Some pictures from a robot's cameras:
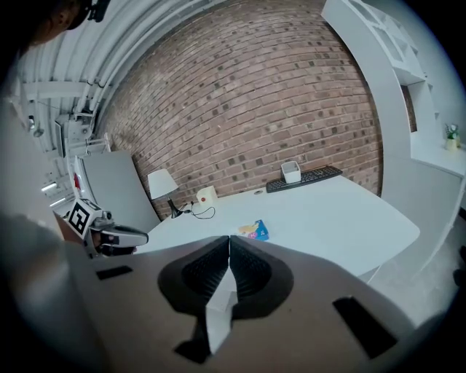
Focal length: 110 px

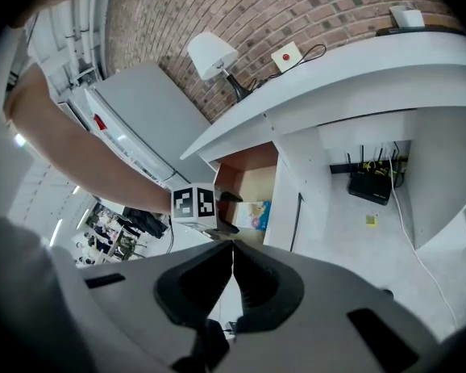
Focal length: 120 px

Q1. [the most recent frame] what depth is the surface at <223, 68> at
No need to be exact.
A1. 45 cm.

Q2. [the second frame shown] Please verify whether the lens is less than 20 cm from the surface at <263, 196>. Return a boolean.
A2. False

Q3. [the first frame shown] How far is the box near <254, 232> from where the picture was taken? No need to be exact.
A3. 33 cm.

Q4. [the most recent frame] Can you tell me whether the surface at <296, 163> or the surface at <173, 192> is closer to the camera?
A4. The surface at <173, 192>.

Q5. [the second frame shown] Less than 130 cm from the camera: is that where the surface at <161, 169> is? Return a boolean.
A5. True

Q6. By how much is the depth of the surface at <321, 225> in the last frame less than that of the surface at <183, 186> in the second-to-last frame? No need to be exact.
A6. 40 cm.

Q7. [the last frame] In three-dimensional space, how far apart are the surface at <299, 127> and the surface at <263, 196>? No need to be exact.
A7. 26 cm.

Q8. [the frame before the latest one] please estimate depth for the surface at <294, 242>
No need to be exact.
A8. 26 cm.

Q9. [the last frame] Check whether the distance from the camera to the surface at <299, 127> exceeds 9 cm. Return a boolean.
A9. True

